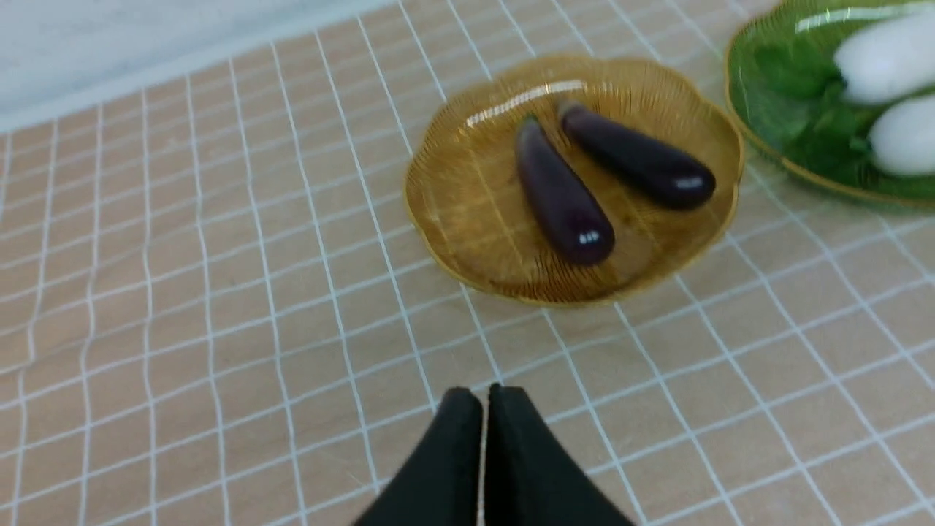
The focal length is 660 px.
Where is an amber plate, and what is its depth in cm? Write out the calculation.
Pixel: (467, 212)
Edges: (407, 172), (737, 189)
Span in pixels = sqrt((737 - 407)^2 + (189 - 172)^2) = 330 px
Physical span: about 24.3 cm
Depth = focal length * physical span / span in pixels = 660 * 24.3 / 330 = 48.6 cm
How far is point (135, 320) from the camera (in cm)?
52.7
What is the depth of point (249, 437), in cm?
45.0
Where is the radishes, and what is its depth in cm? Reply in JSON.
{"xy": [887, 54], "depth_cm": 47.7}
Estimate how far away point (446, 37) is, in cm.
67.0
